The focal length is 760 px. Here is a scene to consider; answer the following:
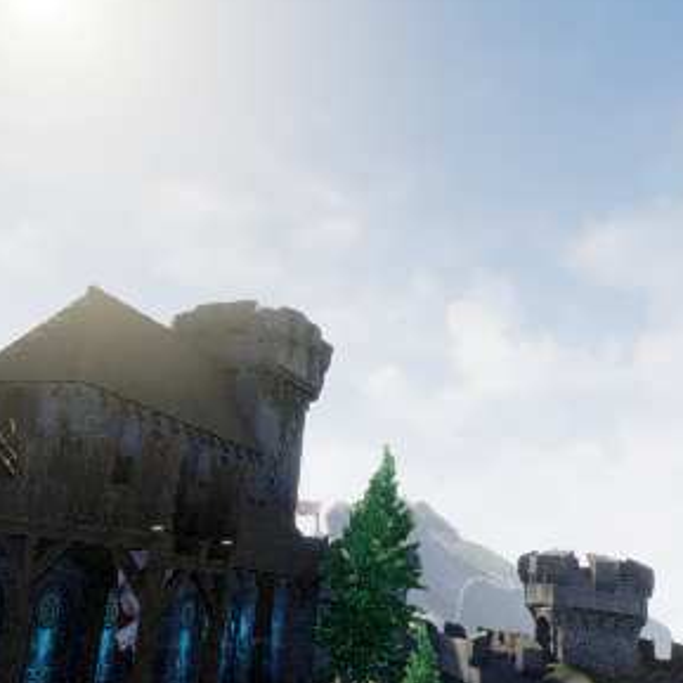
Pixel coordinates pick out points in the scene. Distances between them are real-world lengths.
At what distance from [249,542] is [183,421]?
6.37m

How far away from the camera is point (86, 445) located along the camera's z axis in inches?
719

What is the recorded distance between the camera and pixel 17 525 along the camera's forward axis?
18337 millimetres

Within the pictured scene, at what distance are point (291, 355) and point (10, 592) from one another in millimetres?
25476

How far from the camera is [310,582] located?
40202 mm

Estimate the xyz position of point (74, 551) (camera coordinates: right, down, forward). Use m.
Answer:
(-7.22, 5.68, 19.30)

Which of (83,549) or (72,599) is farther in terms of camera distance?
(72,599)

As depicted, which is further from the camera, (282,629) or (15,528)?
(282,629)

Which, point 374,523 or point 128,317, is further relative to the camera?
point 374,523

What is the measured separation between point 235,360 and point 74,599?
69.1 ft

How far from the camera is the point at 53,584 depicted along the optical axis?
22.7m

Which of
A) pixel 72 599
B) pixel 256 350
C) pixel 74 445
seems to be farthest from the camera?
pixel 256 350

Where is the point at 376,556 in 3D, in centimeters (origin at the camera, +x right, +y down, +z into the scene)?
(136, 1101, 3936)

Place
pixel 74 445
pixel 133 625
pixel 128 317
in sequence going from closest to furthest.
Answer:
pixel 133 625, pixel 74 445, pixel 128 317

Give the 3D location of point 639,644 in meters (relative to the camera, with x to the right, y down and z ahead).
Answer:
(19.24, 20.54, 55.58)

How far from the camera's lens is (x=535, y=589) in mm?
56800

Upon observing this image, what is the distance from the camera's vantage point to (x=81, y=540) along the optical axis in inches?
688

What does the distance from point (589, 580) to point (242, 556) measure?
29.6 meters

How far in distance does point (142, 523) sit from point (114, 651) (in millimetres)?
11213

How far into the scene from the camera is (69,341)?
99.8 ft

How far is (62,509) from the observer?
58.9 ft

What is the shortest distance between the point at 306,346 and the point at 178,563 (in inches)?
1167

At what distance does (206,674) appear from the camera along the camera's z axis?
60.5 feet
